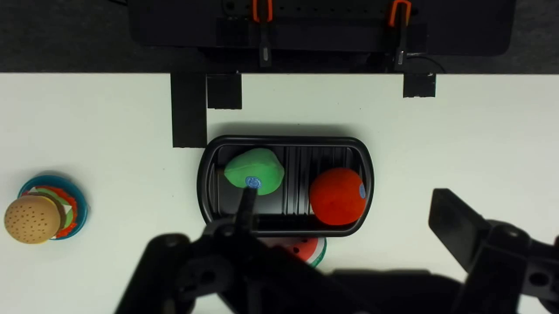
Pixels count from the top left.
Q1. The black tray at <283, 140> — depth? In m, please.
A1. 0.454 m

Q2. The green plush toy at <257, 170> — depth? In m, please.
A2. 0.425 m

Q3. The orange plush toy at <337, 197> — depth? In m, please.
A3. 0.422 m

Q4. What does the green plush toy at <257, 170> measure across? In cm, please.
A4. 7.4 cm

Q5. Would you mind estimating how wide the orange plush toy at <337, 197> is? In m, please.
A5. 0.075 m

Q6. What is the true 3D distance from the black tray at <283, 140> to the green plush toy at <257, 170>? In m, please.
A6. 0.062 m

